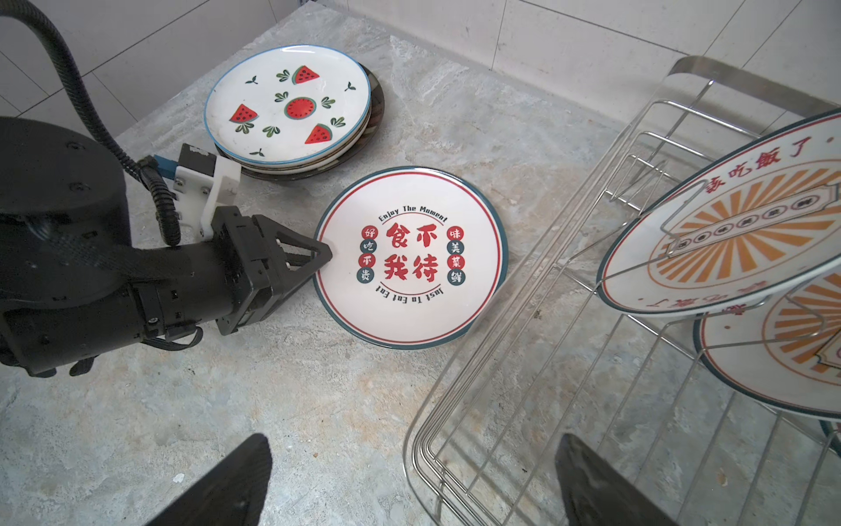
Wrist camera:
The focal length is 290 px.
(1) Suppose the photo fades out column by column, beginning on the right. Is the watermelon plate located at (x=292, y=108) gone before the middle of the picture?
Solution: no
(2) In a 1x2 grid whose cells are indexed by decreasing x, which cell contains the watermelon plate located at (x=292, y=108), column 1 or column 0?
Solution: column 1
